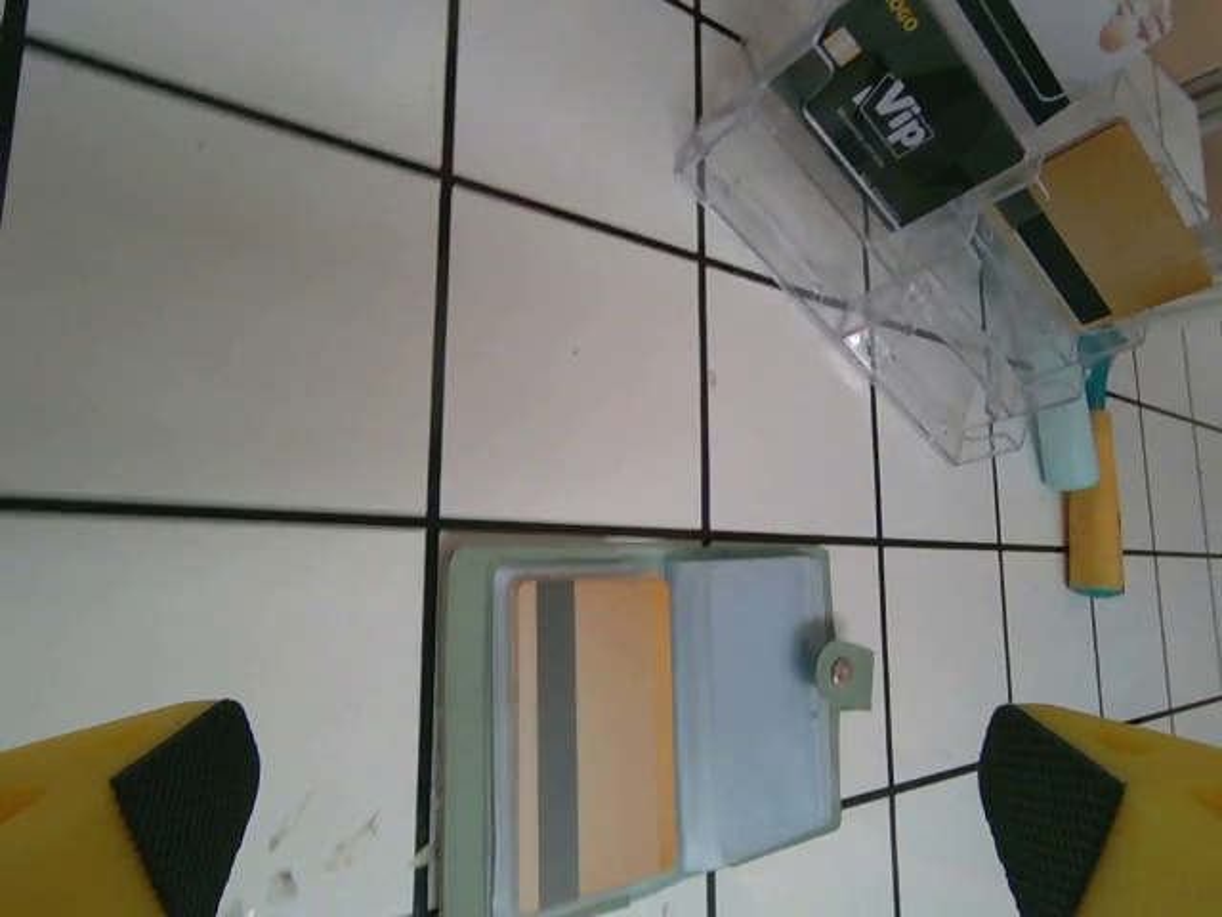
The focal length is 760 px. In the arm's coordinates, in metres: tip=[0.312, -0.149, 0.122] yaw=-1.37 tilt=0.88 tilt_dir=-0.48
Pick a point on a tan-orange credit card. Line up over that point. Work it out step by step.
Tan-orange credit card: pixel (608, 736)
Where the gripper would land: (332, 669)
Offset right in the picture ~ 0.077 m
Offset up in the picture ~ -0.022 m
Picture right, in the arm's axes = (cos(yaw), sin(yaw)) = (cos(-1.37), sin(-1.37)) = (0.199, -0.980)
Picture up, in the arm's axes = (-sin(yaw), cos(yaw)) = (0.980, 0.199)
Move = offset right * picture right + offset up * picture up = 0.077 * (0.199, -0.980) + (-0.022) * (0.980, 0.199) = (-0.006, -0.080) m
Target = tip + move = (0.312, -0.149) + (-0.006, -0.080) = (0.306, -0.229) m
Distance to move = sqrt((-0.006)**2 + (-0.080)**2) = 0.080 m
Lined up to begin with (within 0.02 m)? 0.080 >= 0.02, so no
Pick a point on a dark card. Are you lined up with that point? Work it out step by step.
Dark card: pixel (913, 119)
Where the gripper would land: (332, 669)
Offset right in the picture ~ 0.171 m
Offset up in the picture ~ 0.186 m
Picture right, in the arm's axes = (cos(yaw), sin(yaw)) = (cos(-1.37), sin(-1.37)) = (0.199, -0.980)
Picture up, in the arm's axes = (-sin(yaw), cos(yaw)) = (0.980, 0.199)
Move = offset right * picture right + offset up * picture up = 0.171 * (0.199, -0.980) + 0.186 * (0.980, 0.199) = (0.216, -0.131) m
Target = tip + move = (0.312, -0.149) + (0.216, -0.131) = (0.528, -0.280) m
Distance to move = sqrt(0.216**2 + (-0.131)**2) = 0.253 m
Lined up (within 0.02 m)? 0.253 >= 0.02, so no
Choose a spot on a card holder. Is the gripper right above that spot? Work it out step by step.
Card holder: pixel (755, 707)
Where the gripper would land: (332, 669)
Offset right in the picture ~ 0.136 m
Offset up in the picture ~ -0.018 m
Picture right, in the arm's axes = (cos(yaw), sin(yaw)) = (cos(-1.37), sin(-1.37)) = (0.199, -0.980)
Picture up, in the arm's axes = (-sin(yaw), cos(yaw)) = (0.980, 0.199)
Move = offset right * picture right + offset up * picture up = 0.136 * (0.199, -0.980) + (-0.018) * (0.980, 0.199) = (0.009, -0.137) m
Target = tip + move = (0.312, -0.149) + (0.009, -0.137) = (0.321, -0.286) m
Distance to move = sqrt(0.009**2 + (-0.137)**2) = 0.137 m
Lined up (within 0.02 m)? 0.137 >= 0.02, so no
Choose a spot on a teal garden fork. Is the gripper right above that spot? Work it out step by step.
Teal garden fork: pixel (1096, 539)
Where the gripper would land: (332, 669)
Offset right in the picture ~ 0.388 m
Offset up in the picture ~ 0.050 m
Picture right, in the arm's axes = (cos(yaw), sin(yaw)) = (cos(-1.37), sin(-1.37)) = (0.199, -0.980)
Picture up, in the arm's axes = (-sin(yaw), cos(yaw)) = (0.980, 0.199)
Move = offset right * picture right + offset up * picture up = 0.388 * (0.199, -0.980) + 0.050 * (0.980, 0.199) = (0.126, -0.370) m
Target = tip + move = (0.312, -0.149) + (0.126, -0.370) = (0.438, -0.519) m
Distance to move = sqrt(0.126**2 + (-0.370)**2) = 0.391 m
Lined up (within 0.02 m)? 0.391 >= 0.02, so no
